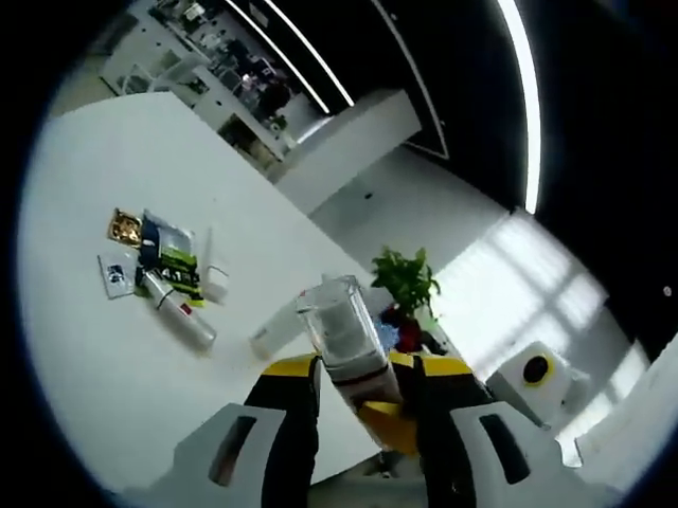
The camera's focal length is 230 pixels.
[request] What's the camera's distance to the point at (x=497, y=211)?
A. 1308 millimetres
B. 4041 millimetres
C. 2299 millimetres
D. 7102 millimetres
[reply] C. 2299 millimetres
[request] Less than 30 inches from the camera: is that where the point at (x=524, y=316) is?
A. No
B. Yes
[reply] A. No
